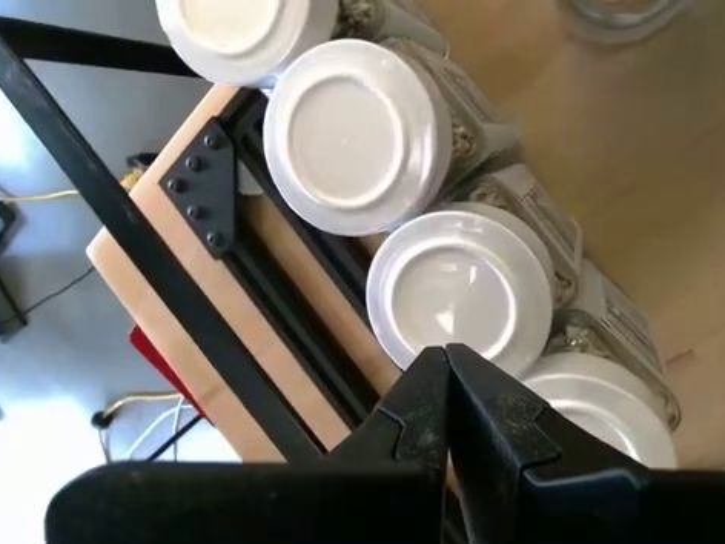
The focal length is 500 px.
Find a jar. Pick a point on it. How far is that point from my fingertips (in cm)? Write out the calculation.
Where the fingertips would meet: pixel (439, 367), depth ≈ 11.0 cm
Jar: pixel (456, 278), depth ≈ 12.0 cm
Ahead = object depth − fingertip depth = 12.0 − 11.0 = 1.0 cm
Right of the fingertips ≈ 0.5 cm
Down from the fingertips ≈ -2.0 cm
Total distance = √(ahead² + right² + down²) = √(1.0² + 0.5² + (-2.0)²) = 2.3 cm
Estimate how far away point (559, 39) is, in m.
0.186
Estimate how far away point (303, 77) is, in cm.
11.5
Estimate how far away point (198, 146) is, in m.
0.281
